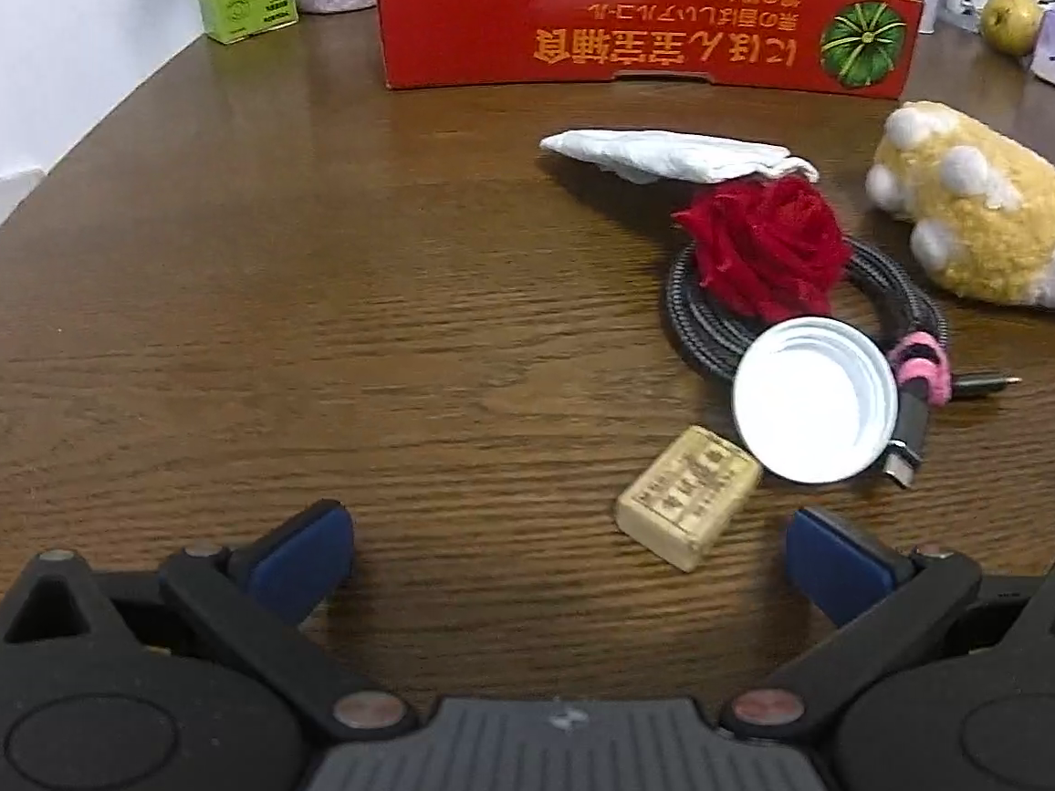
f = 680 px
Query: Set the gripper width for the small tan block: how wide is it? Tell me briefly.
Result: That'd be about 23 mm.
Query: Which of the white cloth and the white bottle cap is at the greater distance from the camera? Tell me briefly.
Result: My answer is the white cloth.
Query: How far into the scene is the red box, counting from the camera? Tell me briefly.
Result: Close to 354 mm.
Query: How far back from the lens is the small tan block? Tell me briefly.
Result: 151 mm, roughly.
